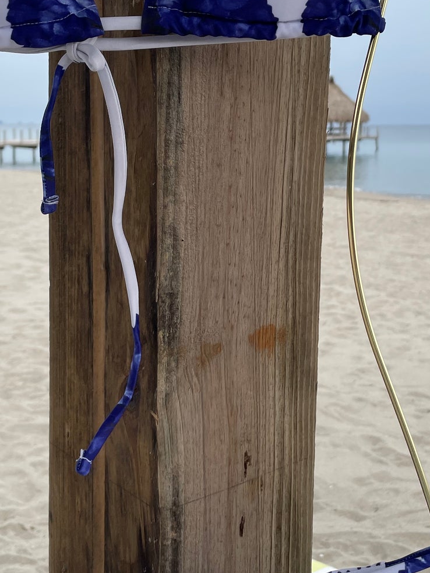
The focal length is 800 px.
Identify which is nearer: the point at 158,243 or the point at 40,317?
the point at 158,243

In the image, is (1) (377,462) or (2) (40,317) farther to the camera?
(2) (40,317)

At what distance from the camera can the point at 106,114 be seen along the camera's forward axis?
2.89 ft

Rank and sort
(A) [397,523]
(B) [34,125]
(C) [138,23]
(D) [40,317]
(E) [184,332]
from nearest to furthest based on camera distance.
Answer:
(C) [138,23]
(E) [184,332]
(A) [397,523]
(D) [40,317]
(B) [34,125]

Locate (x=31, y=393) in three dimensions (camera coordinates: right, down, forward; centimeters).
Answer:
(-91, 53, 401)

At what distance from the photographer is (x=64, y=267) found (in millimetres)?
985

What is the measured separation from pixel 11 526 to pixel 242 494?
2.12 m

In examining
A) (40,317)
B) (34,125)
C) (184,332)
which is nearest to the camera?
(184,332)

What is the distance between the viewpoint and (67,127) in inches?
36.7

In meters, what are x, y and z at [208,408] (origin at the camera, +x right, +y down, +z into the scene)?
(-0.01, 0.14, 0.92)

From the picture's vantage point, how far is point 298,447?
1.01 metres

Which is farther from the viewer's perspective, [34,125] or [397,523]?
[34,125]

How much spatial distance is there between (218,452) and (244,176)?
32 cm

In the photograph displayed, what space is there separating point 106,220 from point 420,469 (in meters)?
0.43

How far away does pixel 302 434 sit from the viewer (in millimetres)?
1008

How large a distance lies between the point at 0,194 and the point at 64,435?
10.2 meters

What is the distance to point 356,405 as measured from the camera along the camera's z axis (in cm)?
408

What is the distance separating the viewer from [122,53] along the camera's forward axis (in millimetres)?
849

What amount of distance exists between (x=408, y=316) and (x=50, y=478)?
4894 mm

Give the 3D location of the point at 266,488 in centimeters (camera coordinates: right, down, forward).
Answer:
(6, 24, 99)

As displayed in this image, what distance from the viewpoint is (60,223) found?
3.20ft

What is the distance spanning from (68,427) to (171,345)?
0.76 ft

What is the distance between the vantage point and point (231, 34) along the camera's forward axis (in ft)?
2.34
